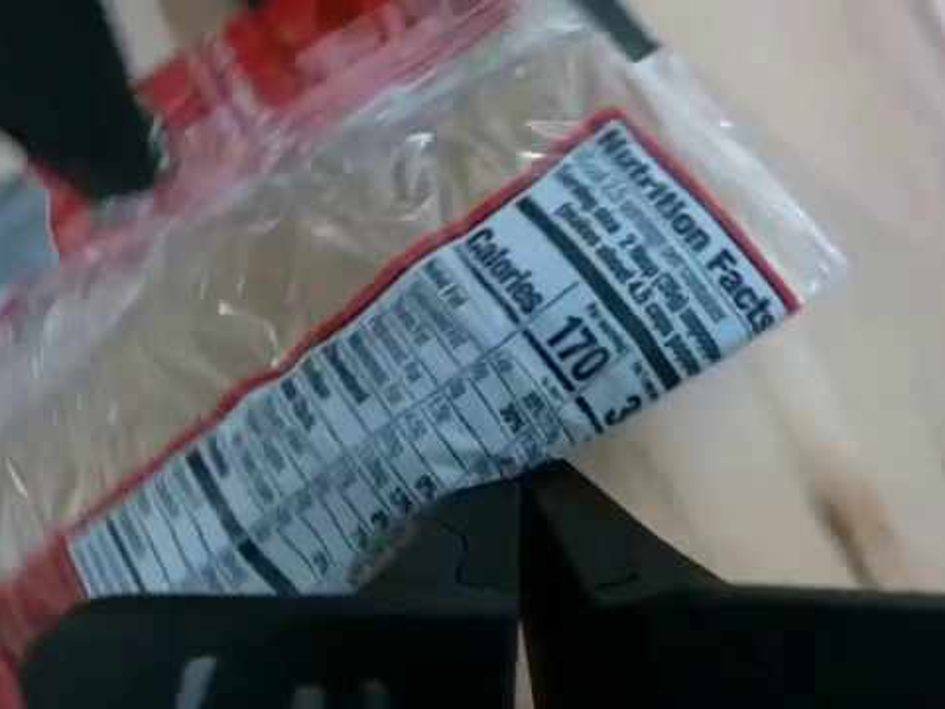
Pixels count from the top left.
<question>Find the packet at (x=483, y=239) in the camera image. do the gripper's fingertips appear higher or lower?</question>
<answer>lower</answer>
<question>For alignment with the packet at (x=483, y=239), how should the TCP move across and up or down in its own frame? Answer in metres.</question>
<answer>0.004 metres to the left / 0.035 metres up</answer>
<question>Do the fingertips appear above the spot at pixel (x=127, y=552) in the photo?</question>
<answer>yes</answer>
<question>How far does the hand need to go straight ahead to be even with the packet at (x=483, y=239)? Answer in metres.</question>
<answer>approximately 0.019 metres</answer>
